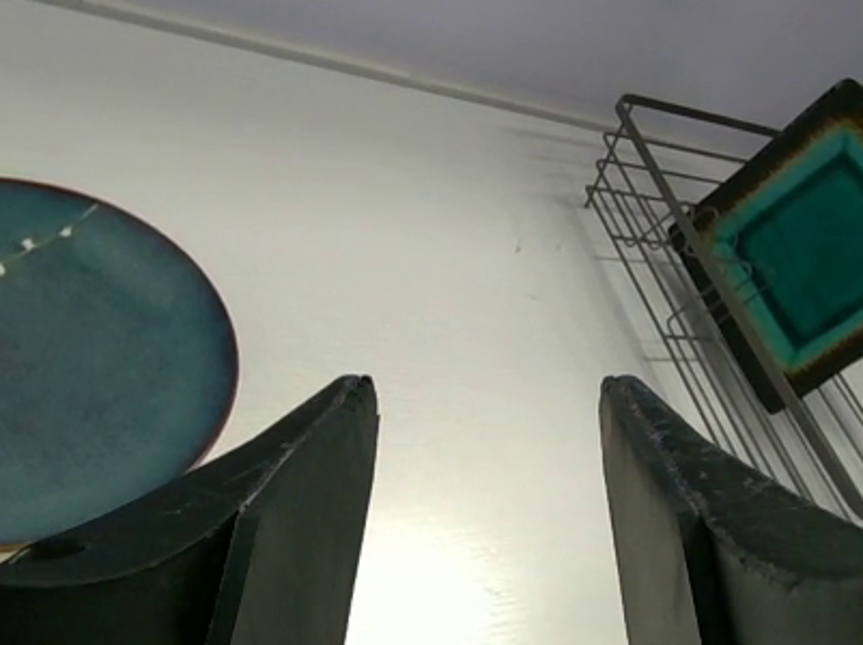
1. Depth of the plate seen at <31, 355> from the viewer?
approx. 40.6 cm
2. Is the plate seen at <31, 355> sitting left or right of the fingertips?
left
